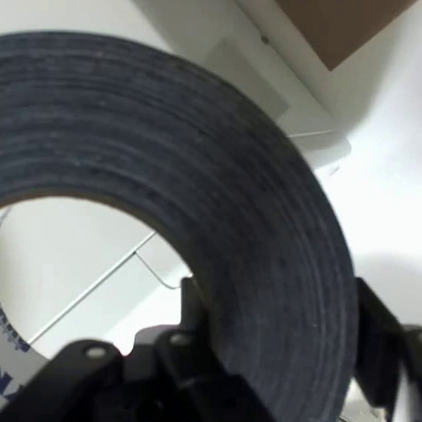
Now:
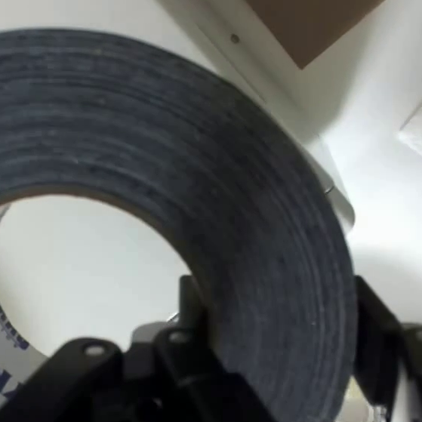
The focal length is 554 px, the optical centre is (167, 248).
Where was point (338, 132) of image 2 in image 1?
[365, 134]
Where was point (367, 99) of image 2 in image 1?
[395, 100]
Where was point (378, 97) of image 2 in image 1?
[406, 98]
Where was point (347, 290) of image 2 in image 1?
on the gripper
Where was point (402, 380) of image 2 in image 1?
on the gripper
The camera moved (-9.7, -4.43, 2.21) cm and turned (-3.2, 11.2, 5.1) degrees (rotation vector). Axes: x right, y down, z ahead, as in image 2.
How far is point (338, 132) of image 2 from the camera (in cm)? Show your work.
In image 1: (365, 134)
Lens distortion: small
With the camera's turn undone = (365, 134) rotated by (3.2, -11.2, -5.1) degrees = (240, 95)
Shift in x = 240 - 338 = -98 px
Pixels from centre = 240 - 167 = 73 px
Depth = (focal length × move right - pixels from centre × move ahead) / shift = (554 × (-9.7) - 73 × 2.21) / (-98) = (-5373.8 - 161.33) / (-98) = -5535.13 / (-98) = 56.5 cm
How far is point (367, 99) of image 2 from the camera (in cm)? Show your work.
In image 1: (395, 100)
Lens distortion: small
With the camera's turn undone = (395, 100) rotated by (3.2, -11.2, -5.1) degrees = (265, 61)
Shift in x = 265 - 367 = -102 px
Pixels from centre = 265 - 167 = 98 px
Depth = (focal length × move right - pixels from centre × move ahead) / shift = (554 × (-9.7) - 98 × 2.21) / (-102) = (-5373.8 - 216.58) / (-102) = -5590.38 / (-102) = 54.8 cm
